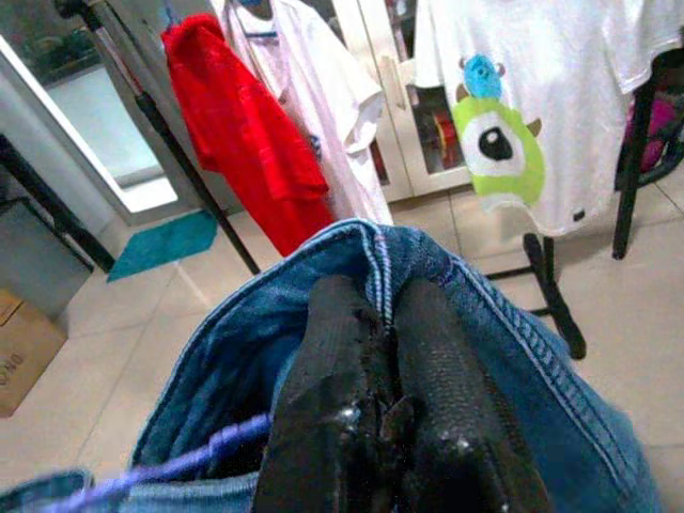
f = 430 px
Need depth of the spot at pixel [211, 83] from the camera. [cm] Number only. 70.5
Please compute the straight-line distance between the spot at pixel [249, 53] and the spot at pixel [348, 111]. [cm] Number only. 21.6
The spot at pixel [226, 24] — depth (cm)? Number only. 71.7
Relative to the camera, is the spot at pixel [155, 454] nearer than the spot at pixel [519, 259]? Yes.
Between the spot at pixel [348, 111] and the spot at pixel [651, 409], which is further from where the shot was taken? spot at pixel [651, 409]
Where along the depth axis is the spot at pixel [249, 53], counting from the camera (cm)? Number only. 70.3
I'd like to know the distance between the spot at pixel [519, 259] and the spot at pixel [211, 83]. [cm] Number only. 81.0
